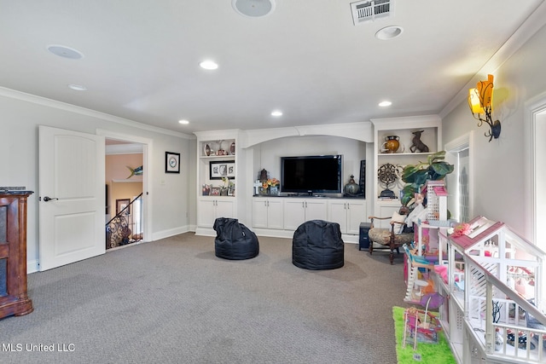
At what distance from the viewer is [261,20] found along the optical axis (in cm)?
186

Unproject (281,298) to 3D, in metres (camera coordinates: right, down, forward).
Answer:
(0.09, 1.19, 2.88)

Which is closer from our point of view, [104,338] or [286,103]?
[104,338]

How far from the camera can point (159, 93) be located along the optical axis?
134 inches

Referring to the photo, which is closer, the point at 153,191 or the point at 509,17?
the point at 509,17

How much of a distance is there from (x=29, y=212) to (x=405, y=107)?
530 centimetres

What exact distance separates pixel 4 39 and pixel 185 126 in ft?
11.1

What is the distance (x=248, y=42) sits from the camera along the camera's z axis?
215cm

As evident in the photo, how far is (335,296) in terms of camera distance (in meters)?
2.94

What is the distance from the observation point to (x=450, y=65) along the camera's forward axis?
2.60 m

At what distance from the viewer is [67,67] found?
266cm

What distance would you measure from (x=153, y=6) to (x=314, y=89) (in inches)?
77.8

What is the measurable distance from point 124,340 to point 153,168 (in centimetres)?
396

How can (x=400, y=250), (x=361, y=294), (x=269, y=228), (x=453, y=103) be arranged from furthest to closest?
(x=269, y=228) > (x=400, y=250) > (x=453, y=103) > (x=361, y=294)

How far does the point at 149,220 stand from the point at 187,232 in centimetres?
115

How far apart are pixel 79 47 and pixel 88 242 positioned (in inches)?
125

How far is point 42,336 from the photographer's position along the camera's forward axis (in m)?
2.19

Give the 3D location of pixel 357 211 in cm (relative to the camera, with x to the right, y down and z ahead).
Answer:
(159, 56, 533)

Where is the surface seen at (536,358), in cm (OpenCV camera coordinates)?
(115, 77, 123)

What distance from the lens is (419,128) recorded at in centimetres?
481

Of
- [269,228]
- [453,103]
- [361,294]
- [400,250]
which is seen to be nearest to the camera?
[361,294]

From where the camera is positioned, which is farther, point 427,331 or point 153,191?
point 153,191

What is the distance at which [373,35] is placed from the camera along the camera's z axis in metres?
2.06
